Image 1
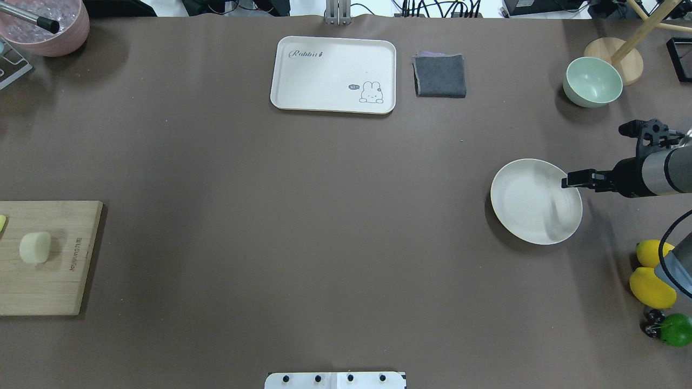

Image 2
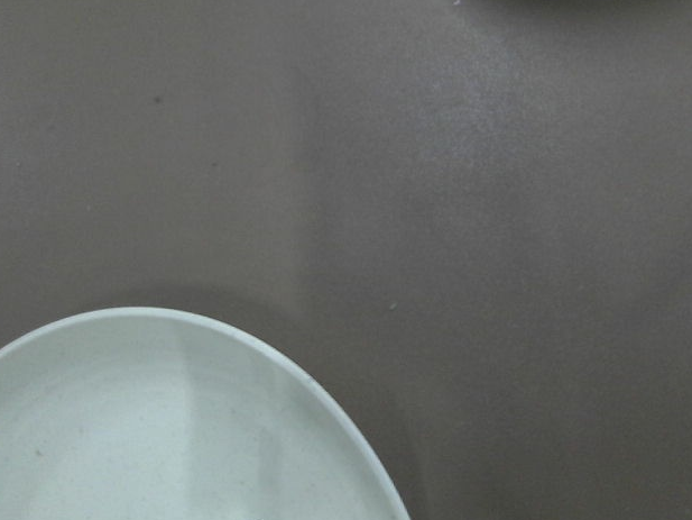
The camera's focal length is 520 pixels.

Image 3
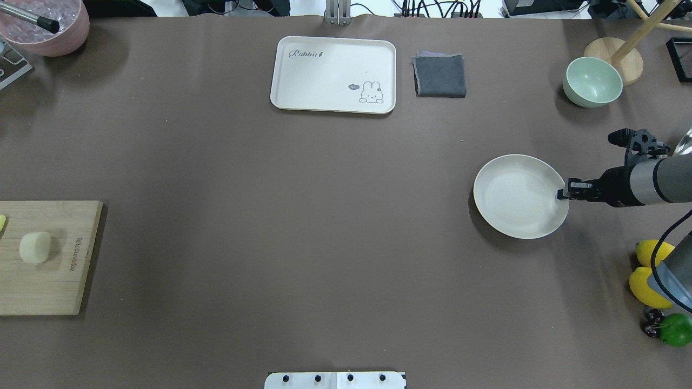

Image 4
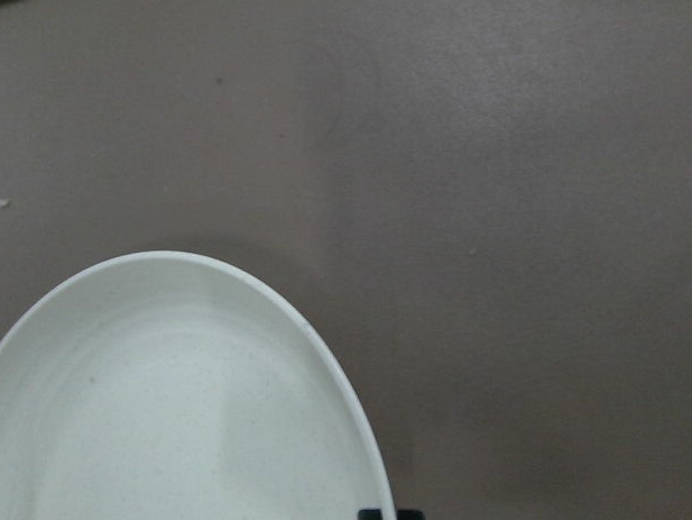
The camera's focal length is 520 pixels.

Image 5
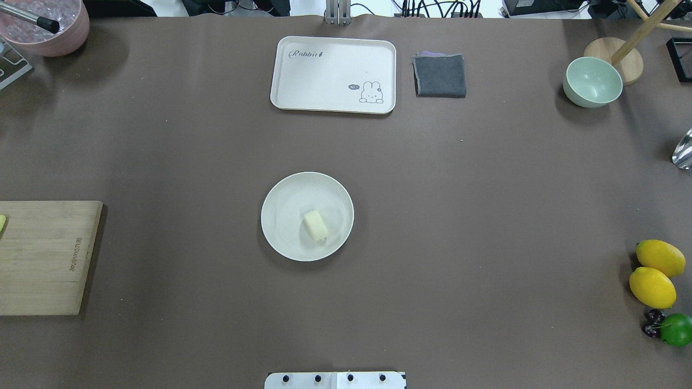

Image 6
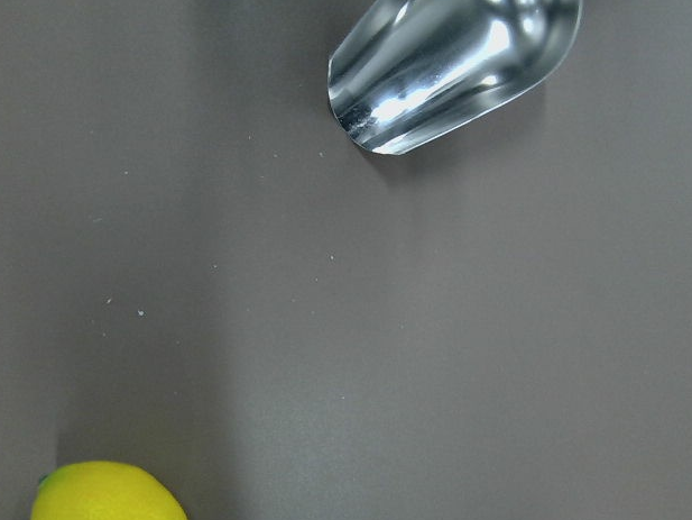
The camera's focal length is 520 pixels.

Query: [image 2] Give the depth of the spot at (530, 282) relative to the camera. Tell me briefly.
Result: It's about 17.6cm away.
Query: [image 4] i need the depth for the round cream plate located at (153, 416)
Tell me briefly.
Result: Depth: 20.8cm.
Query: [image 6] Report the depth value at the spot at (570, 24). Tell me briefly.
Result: Close to 28.8cm.
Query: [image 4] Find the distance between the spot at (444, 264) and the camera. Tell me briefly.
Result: Around 19.3cm.
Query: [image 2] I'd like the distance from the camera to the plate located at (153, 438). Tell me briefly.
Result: Estimated at 18.8cm.
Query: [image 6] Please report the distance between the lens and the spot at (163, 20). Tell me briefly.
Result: 30.4cm from the camera.
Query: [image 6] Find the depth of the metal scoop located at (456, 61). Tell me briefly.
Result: It's 29.8cm away.
